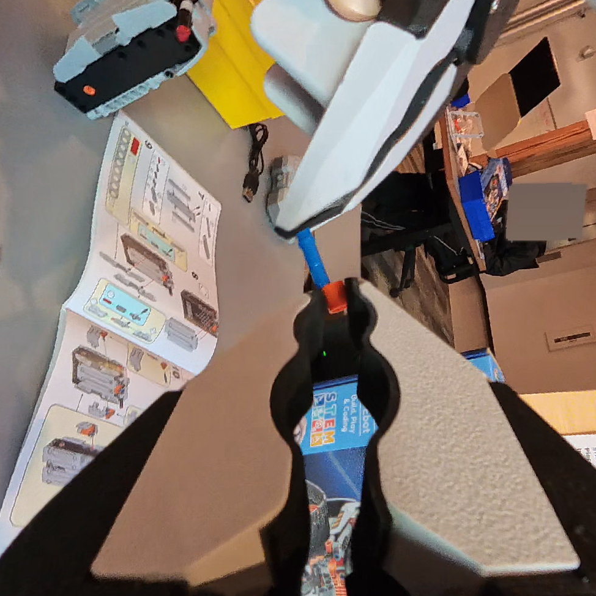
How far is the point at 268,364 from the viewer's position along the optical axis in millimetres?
102

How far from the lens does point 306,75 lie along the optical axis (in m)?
0.158

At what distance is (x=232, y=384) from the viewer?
9.7cm

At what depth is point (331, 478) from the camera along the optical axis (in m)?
0.379

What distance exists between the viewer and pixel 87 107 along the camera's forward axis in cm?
37.4

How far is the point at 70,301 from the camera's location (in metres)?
0.319

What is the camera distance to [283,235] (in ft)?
0.508

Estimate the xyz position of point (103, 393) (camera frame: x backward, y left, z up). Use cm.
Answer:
(-31.9, 11.9, -6.2)

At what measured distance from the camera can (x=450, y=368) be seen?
97mm

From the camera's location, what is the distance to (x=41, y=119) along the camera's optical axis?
346 mm
